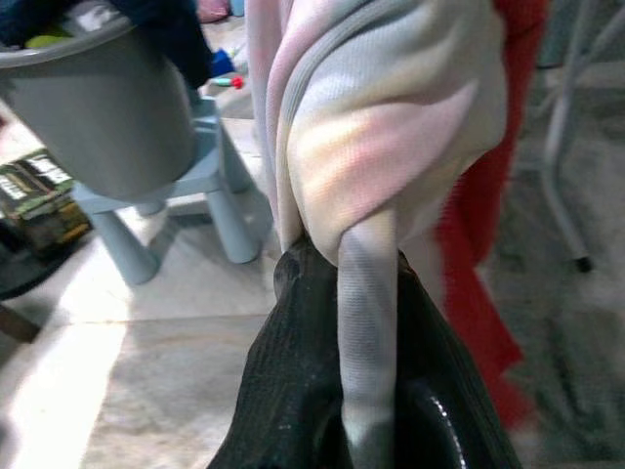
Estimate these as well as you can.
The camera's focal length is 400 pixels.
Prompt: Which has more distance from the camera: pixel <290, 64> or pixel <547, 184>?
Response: pixel <547, 184>

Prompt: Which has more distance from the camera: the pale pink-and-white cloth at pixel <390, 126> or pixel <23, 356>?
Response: pixel <23, 356>

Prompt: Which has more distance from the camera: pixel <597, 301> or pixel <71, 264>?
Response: pixel <71, 264>

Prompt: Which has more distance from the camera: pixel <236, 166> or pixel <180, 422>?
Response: pixel <236, 166>

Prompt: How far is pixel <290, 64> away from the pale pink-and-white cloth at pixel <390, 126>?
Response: about 2 centimeters

